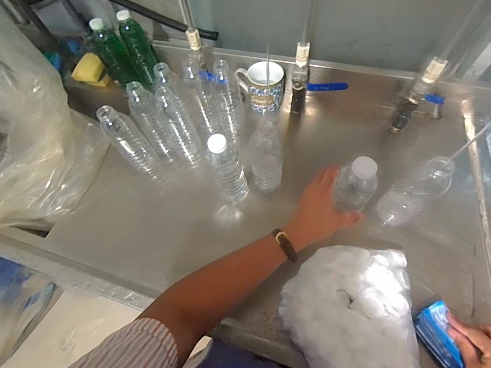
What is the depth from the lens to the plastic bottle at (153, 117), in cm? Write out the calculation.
Edges: (136, 81), (168, 162)
Real size parallel to the image plane ≈ 19.7 cm
Apparent size = √((168 - 136)² + (162 - 81)²) = 87 px
Focal length ≈ 270 px
Distance = focal length · real size / apparent size = 270 · 19.7 / 87 = 61.1 cm
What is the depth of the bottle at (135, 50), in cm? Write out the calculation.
Edges: (118, 11), (153, 88)
Real size parallel to the image plane ≈ 24.1 cm
Apparent size = √((153 - 118)² + (88 - 11)²) = 85 px
Distance = focal length · real size / apparent size = 270 · 24.1 / 85 = 76.6 cm
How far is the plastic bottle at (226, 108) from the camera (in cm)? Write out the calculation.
Edges: (219, 59), (239, 146)
Real size parallel to the image plane ≈ 20.8 cm
Apparent size = √((239 - 219)² + (146 - 59)²) = 89 px
Distance = focal length · real size / apparent size = 270 · 20.8 / 89 = 63.1 cm
